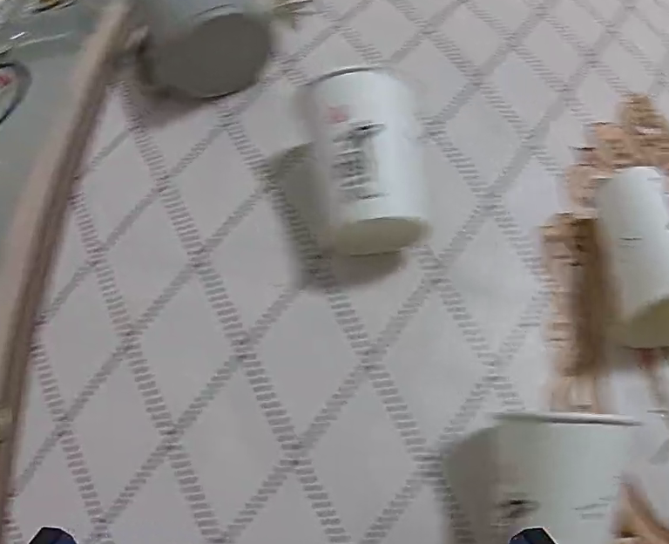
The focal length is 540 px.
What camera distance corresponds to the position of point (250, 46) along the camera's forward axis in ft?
1.16

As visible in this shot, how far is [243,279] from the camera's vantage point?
313 millimetres

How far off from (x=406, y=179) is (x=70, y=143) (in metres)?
0.25

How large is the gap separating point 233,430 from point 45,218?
8.12 inches

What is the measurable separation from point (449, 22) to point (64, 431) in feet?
1.37

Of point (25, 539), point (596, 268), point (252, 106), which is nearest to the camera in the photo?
point (25, 539)

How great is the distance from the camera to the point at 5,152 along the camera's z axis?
374 millimetres

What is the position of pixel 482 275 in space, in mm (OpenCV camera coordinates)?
(88, 0, 312)

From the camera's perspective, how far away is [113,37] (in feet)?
1.36

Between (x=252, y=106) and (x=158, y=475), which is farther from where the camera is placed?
(x=252, y=106)

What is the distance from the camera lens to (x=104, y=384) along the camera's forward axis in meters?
0.29

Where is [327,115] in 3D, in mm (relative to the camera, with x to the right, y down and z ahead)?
(-2, -87, 288)

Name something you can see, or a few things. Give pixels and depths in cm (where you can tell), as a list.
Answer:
- patterned table mat (249,397): 28.3 cm
- white paper cup (560,484)
- grey cup (197,21): 31.7 cm

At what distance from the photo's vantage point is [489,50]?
0.39 m

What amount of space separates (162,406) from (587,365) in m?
0.25

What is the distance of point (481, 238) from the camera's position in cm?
32.2

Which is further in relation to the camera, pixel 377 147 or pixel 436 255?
pixel 436 255

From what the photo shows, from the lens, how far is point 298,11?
1.362 feet
